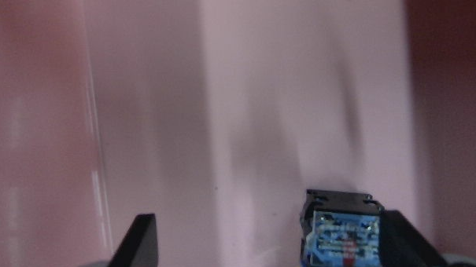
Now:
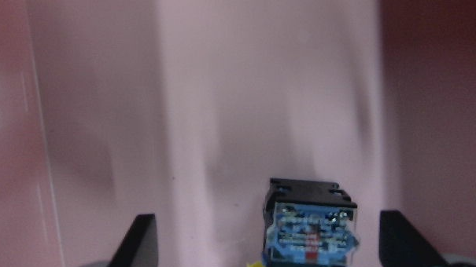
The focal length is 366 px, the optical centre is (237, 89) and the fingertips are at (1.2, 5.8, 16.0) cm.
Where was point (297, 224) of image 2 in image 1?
[334, 231]
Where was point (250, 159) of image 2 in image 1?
[288, 171]
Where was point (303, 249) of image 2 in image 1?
[341, 255]
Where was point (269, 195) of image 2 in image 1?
[306, 205]
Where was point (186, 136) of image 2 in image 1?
[228, 148]
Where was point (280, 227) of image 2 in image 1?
[319, 234]
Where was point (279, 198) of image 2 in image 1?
[317, 207]
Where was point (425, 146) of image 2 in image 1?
[453, 158]
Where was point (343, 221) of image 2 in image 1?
[378, 229]
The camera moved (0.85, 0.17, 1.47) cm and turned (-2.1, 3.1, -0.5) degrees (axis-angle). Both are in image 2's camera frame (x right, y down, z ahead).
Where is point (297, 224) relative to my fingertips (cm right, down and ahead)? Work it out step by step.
In image 1: (334, 231)
Lens distortion: small
Corrected for the turn = (334, 231) rotated by (2.1, -3.1, 0.5) degrees = (311, 215)
Parallax in x = 311 - 297 = 14 px
Pixels from centre = 311 - 237 = 74 px
Depth = (focal length × move right - pixels from centre × move ahead) / parallax = (366 × 0.85 - 74 × 1.47) / 14 = (311.1 - 108.78) / 14 = 202.32 / 14 = 14.5 cm
Right of the camera = (x - centre x) × depth / focal length = (297 - 237) × 14.5 / 366 = 2.4 cm
Down from the camera = (y - centre y) × depth / focal length = (224 - 89) × 14.5 / 366 = 5.3 cm
From the fingertips = (right, down, depth) - fingertips = (2.4, 5.3, 14.5) - (1.2, 5.8, 16.0) = (1.2, -0.5, -1.5) cm
Is that point where the fingertips would close? yes
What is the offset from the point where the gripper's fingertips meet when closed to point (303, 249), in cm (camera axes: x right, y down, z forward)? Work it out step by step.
In image 1: (341, 255)
Lens distortion: small
Corrected for the turn = (341, 255) rotated by (2.1, -3.1, 0.5) degrees = (317, 238)
Parallax in x = 317 - 303 = 14 px
Pixels from centre = 317 - 237 = 80 px
Depth = (focal length × move right - pixels from centre × move ahead) / parallax = (366 × 0.85 - 80 × 1.47) / 14 = (311.1 - 117.6) / 14 = 193.5 / 14 = 13.8 cm
Right of the camera = (x - centre x) × depth / focal length = (303 - 237) × 13.8 / 366 = 2.5 cm
Down from the camera = (y - centre y) × depth / focal length = (249 - 89) × 13.8 / 366 = 6.0 cm
From the fingertips = (right, down, depth) - fingertips = (2.5, 6.0, 13.8) - (1.2, 5.8, 16.0) = (1.3, 0.2, -2.2) cm
Is that point where the fingertips would close? yes
